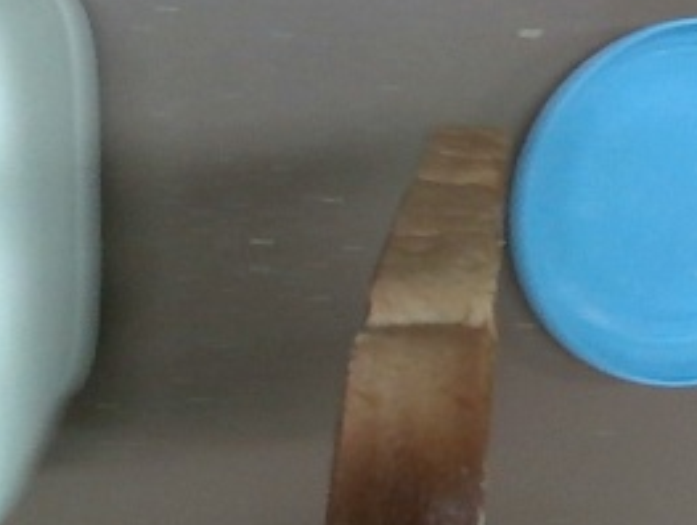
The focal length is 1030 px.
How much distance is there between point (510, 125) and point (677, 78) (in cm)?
9.2

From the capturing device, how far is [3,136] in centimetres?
35.4

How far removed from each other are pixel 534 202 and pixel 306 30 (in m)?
0.143

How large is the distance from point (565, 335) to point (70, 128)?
0.263 meters

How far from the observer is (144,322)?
1.755ft

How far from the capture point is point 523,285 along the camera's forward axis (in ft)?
1.728

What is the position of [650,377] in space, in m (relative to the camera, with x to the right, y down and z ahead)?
(0.164, 0.062, 0.546)

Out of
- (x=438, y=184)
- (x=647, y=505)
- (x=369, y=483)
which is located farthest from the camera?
(x=647, y=505)

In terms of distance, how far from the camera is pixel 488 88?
517mm

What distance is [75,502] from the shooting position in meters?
0.558

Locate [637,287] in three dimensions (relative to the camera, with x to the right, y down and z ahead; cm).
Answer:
(15.8, 1.4, 54.9)

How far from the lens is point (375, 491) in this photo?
11.9cm

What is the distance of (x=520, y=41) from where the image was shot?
51.2 cm

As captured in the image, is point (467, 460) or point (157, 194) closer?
point (467, 460)

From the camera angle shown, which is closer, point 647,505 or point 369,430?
point 369,430

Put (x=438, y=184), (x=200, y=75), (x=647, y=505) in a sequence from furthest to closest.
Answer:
1. (x=647, y=505)
2. (x=200, y=75)
3. (x=438, y=184)

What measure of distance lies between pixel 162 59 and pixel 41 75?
0.107m

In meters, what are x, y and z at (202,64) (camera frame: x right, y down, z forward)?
(-0.069, -0.096, 0.501)

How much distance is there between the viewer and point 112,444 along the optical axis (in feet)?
1.809

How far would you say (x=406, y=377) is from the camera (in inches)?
4.84

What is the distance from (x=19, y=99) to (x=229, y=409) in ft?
0.770

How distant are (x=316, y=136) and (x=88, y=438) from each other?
7.64 inches
